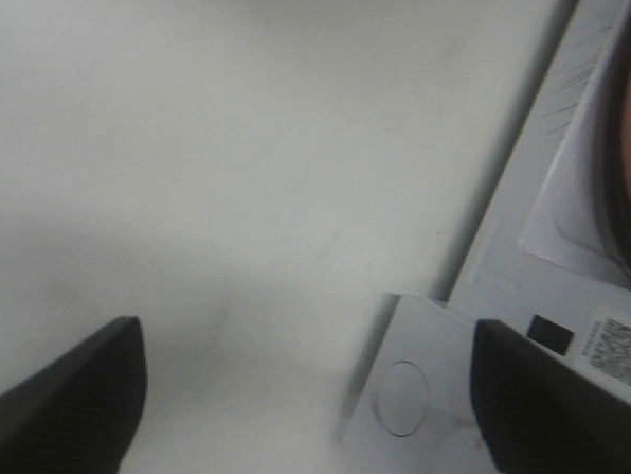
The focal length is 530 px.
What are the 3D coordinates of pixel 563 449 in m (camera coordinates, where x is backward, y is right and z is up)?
(-0.087, 0.040, -0.034)

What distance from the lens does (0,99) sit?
0.19 m

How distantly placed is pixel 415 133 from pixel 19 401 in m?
0.24

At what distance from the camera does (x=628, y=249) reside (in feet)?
1.00

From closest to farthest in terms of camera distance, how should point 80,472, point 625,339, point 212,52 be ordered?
point 80,472 < point 625,339 < point 212,52

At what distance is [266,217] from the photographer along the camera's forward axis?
0.26m

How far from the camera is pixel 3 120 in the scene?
19.6 centimetres

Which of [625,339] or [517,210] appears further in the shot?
[517,210]

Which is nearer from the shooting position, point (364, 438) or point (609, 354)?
point (609, 354)

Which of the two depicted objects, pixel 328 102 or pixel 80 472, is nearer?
pixel 80 472

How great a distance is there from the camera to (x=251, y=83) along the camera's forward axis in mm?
235

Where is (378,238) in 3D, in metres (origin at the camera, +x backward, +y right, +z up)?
(-0.292, 0.035, -0.001)

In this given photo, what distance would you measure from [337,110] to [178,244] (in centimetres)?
10.0

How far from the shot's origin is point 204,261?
9.78 inches

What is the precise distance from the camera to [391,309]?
0.31 meters

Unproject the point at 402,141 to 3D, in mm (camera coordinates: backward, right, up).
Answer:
(-283, 47, 51)

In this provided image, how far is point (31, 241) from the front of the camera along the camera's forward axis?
211 mm

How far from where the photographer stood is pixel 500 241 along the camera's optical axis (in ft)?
0.86

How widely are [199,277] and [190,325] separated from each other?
0.02 m

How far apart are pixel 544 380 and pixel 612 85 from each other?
0.23 metres

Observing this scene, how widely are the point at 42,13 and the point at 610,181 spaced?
10.97 inches

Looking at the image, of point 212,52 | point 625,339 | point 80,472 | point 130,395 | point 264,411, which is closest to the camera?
point 80,472

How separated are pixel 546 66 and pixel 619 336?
180 mm
